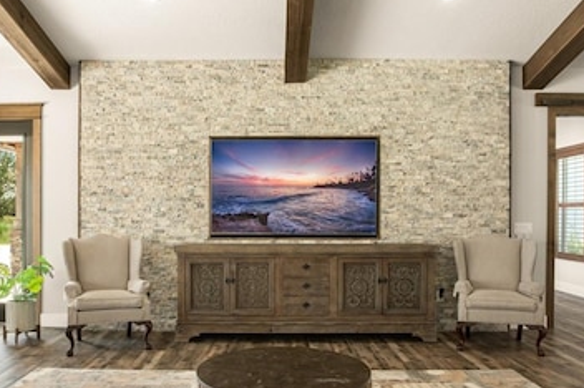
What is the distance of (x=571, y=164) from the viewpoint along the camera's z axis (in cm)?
865

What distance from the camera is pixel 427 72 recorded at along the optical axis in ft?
18.4

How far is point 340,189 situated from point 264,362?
3.00 metres

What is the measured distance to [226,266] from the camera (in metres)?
4.87

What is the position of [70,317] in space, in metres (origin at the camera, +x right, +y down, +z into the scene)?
(-1.97, 1.10, 4.38)

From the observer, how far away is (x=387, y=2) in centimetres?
465

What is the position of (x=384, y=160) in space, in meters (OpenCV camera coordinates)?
(0.97, -0.35, 5.53)

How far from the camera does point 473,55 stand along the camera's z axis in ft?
18.2

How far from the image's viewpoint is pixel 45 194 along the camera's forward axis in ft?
17.8

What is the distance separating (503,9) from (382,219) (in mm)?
2263

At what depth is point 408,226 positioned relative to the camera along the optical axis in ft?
18.1

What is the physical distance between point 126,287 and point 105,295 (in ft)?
1.38

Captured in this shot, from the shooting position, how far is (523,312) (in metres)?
4.62

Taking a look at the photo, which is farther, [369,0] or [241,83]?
[241,83]

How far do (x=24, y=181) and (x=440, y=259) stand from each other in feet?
15.3

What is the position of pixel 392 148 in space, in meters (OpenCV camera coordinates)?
(1.06, -0.47, 5.55)

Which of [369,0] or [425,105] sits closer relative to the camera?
[369,0]

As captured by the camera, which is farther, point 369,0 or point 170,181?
point 170,181

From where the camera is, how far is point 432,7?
4.75 metres

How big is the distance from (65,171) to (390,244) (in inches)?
139

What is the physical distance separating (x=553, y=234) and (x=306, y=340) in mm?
2904
